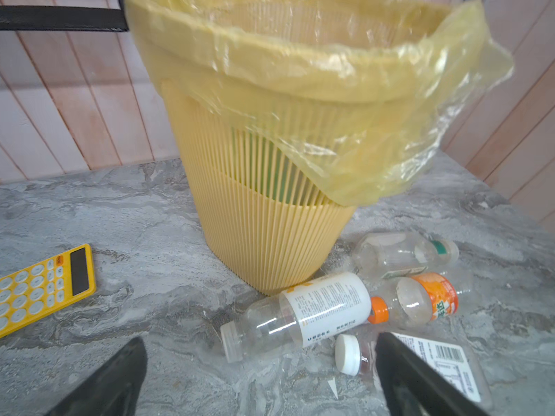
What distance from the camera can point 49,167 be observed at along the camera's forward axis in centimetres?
46.0

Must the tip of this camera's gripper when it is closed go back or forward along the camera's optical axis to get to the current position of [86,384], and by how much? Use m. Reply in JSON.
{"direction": "back", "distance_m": 0.030}

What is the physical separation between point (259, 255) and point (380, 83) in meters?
0.198

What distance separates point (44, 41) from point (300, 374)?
23.38 inches

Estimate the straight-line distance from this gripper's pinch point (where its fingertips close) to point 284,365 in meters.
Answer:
0.233

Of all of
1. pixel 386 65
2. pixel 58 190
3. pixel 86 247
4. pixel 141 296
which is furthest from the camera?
pixel 58 190

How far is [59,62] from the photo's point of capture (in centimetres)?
37.1

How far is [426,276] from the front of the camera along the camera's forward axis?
331mm

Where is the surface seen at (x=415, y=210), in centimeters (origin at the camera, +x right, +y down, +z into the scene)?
(27.8, 0.6, 49.3)

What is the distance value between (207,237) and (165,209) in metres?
0.131

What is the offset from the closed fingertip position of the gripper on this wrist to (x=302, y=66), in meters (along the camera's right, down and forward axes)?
(0.017, -0.113, 0.015)

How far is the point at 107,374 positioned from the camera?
0.068 m

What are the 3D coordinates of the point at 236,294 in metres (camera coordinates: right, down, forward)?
(-0.062, 0.119, 0.337)

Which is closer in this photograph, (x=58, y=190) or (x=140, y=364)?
(x=140, y=364)

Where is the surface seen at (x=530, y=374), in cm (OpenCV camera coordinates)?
(32.3, 20.0, 31.7)

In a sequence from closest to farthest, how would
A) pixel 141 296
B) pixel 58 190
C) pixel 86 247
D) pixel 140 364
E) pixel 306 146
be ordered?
1. pixel 140 364
2. pixel 306 146
3. pixel 141 296
4. pixel 86 247
5. pixel 58 190

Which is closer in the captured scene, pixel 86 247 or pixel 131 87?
pixel 86 247

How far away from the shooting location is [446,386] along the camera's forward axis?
69 millimetres

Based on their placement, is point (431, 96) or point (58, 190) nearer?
point (431, 96)

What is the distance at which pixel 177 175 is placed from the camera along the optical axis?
48.6 centimetres

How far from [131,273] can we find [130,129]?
299mm

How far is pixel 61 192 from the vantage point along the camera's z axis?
0.422 m

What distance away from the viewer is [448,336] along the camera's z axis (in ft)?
1.102

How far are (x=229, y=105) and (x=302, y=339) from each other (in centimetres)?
23.9

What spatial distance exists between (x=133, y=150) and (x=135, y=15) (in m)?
0.419

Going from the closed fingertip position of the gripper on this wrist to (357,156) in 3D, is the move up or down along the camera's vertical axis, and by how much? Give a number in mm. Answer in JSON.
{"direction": "up", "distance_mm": 80}

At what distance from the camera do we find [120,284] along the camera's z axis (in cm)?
32.5
